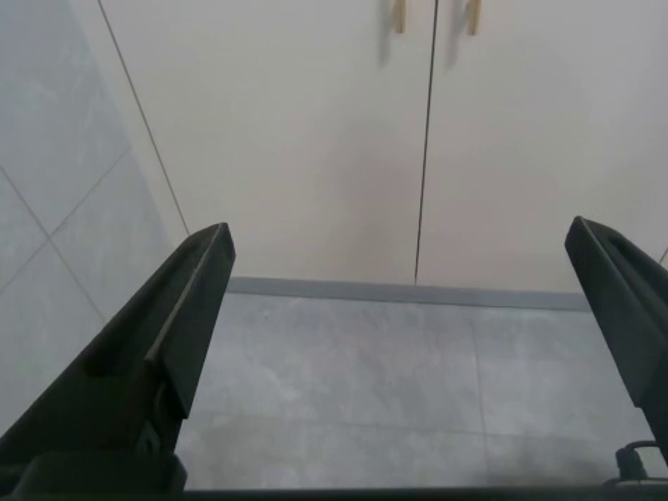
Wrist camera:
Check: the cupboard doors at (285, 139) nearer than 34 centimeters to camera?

no

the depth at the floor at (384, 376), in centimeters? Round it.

88 centimeters

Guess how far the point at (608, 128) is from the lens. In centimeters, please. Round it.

58 centimeters

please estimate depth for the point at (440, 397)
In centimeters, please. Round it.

83 centimeters

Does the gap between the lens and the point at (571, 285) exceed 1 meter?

no

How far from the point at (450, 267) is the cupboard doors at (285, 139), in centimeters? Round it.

37 centimeters

